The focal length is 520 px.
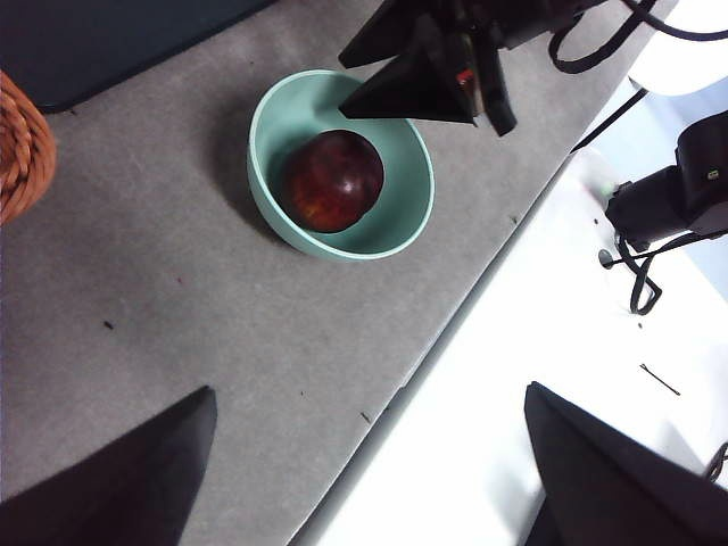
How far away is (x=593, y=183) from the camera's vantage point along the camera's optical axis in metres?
0.514

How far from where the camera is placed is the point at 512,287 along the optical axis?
1.388 ft

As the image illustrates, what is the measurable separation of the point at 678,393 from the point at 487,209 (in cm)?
26.5

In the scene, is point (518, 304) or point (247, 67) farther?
point (518, 304)

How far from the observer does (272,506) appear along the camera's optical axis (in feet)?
0.946

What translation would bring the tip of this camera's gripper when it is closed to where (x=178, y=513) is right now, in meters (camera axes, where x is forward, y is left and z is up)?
(-0.021, 0.039, -0.018)

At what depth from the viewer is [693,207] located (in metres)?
0.415

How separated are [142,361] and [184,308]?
35 mm

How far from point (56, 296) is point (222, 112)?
15.0 centimetres

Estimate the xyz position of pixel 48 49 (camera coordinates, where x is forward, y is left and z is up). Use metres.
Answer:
(0.287, 0.180, 0.125)

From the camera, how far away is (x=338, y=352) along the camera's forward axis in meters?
0.332

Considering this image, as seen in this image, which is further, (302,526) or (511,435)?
(511,435)

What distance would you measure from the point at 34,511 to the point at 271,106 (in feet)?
0.849

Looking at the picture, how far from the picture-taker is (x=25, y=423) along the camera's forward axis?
0.243 m

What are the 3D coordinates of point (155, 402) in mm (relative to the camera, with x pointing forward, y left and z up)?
(273, 114, -68)

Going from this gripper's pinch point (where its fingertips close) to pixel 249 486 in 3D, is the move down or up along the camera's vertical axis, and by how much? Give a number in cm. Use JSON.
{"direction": "down", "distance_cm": 8.7}

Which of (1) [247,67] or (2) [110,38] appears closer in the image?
(2) [110,38]

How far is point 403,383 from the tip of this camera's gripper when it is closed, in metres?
0.234

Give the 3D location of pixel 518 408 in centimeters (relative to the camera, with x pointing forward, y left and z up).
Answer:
(39.3, -11.1, -10.3)

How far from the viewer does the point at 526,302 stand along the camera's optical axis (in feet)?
1.399

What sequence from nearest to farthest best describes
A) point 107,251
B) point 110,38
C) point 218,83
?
point 107,251
point 110,38
point 218,83

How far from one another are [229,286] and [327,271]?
0.066 meters

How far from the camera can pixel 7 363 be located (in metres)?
0.245

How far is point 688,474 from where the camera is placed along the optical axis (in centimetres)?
8.1

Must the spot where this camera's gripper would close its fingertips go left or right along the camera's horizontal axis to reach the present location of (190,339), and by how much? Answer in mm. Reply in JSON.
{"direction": "left", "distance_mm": 103}

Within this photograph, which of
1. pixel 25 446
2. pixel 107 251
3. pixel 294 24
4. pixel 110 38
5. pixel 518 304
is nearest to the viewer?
pixel 25 446

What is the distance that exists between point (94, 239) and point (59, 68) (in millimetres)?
99
